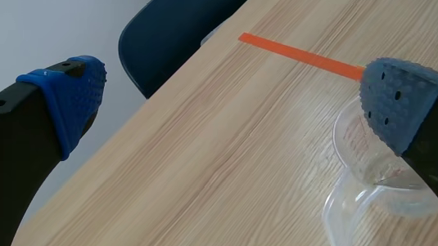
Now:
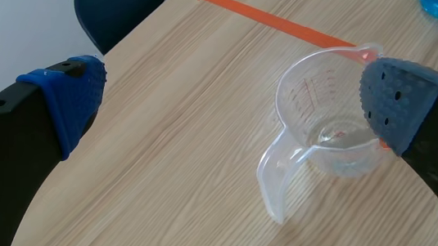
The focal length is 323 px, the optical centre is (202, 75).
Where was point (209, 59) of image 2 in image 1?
[254, 99]
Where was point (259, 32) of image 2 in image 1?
[301, 70]
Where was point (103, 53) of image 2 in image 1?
[147, 96]
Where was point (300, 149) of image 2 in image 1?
[365, 190]
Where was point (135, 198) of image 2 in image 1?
[193, 241]
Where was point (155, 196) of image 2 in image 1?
[213, 239]
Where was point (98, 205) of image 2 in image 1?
out of view
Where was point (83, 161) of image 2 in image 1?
[137, 204]
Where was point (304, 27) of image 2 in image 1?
[346, 64]
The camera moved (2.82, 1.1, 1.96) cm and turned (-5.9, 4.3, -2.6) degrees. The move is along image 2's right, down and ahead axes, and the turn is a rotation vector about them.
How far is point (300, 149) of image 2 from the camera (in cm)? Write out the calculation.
In image 1: (365, 190)
Lens distortion: small
With the camera's turn undone = (365, 190) rotated by (5.9, -4.3, 2.6) degrees = (327, 157)
Disparity in x = 327 − 300 = 27 px
Pixels from centre = 327 − 202 = 125 px
Depth = (focal length × move right − pixels from centre × move ahead) ÷ disparity = (323 × 2.82 − 125 × 1.96) ÷ 27 = (910.86 − 245) ÷ 27 = 665.86 ÷ 27 = 24.7 cm
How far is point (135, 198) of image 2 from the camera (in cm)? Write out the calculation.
In image 1: (193, 241)
Lens distortion: small
With the camera's turn undone = (193, 241) rotated by (5.9, -4.3, 2.6) degrees = (163, 201)
Disparity in x = 163 − 135 = 28 px
Pixels from centre = 163 − 202 = -39 px
Depth = (focal length × move right − pixels from centre × move ahead) ÷ disparity = (323 × 2.82 − (-39) × 1.96) ÷ 28 = (910.86 − (-76.44)) ÷ 28 = 987.3 ÷ 28 = 35.3 cm
